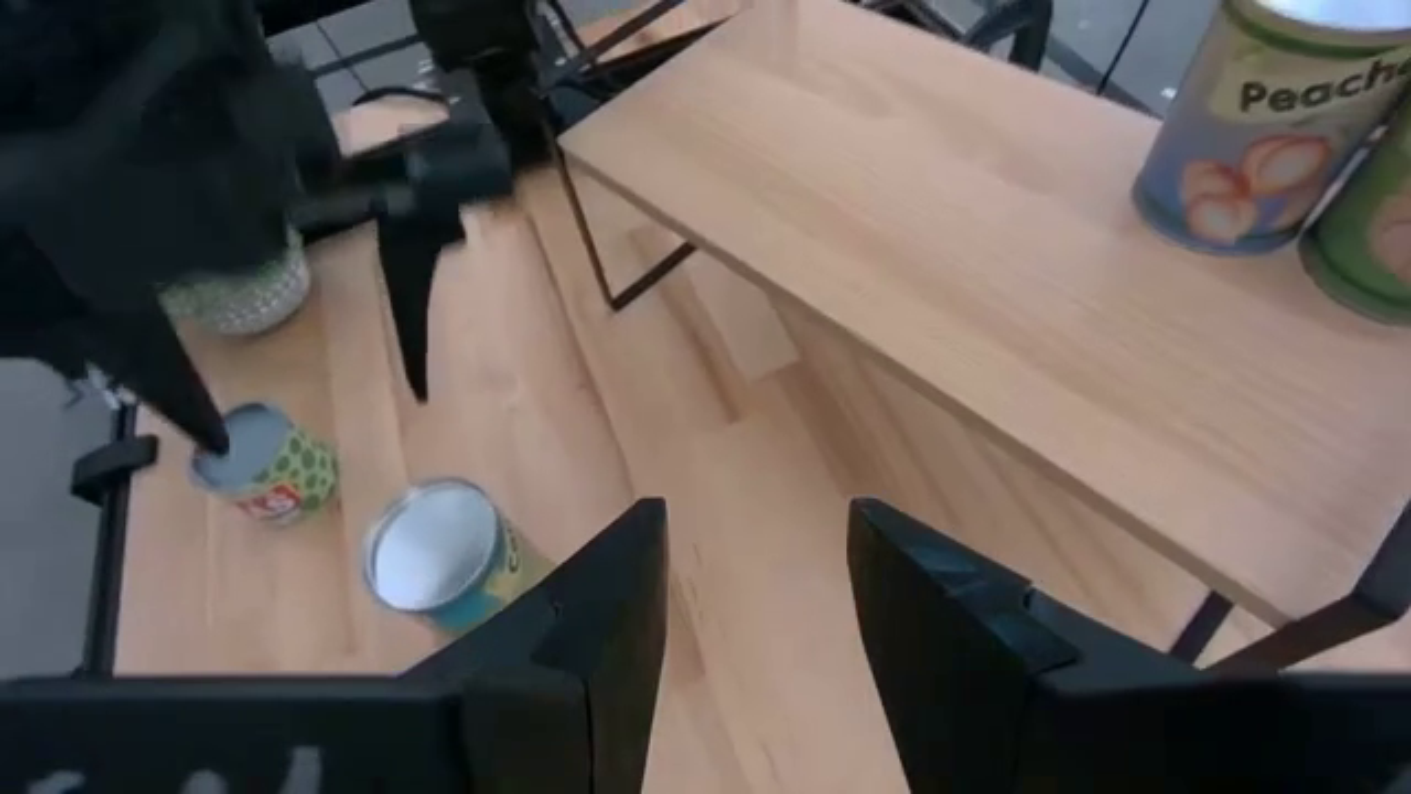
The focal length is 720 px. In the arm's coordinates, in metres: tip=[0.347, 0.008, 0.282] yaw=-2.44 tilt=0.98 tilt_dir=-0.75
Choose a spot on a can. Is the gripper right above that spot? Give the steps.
Can: pixel (1301, 67)
Where the gripper would land: (810, 719)
Gap right in the image ≈ 0.178 m
Gap up in the image ≈ 0.175 m
Image right, in the arm's axes = (cos(yaw), sin(yaw)) = (cos(-2.44), sin(-2.44)) = (-0.764, -0.645)
Image up, in the arm's axes = (-sin(yaw), cos(yaw)) = (0.645, -0.764)
Move = gap right · image right + gap up · image up = 0.178 · (-0.764, -0.645) + 0.175 · (0.645, -0.764) = (-0.023, -0.249) m
New position = tip + move = (0.347, 0.008) + (-0.023, -0.249) = (0.324, -0.241) m
Length of the move = √((-0.023)² + (-0.249)²) = 0.250 m
Lined up (within 0.02 m)? 0.250 ≥ 0.02, so no
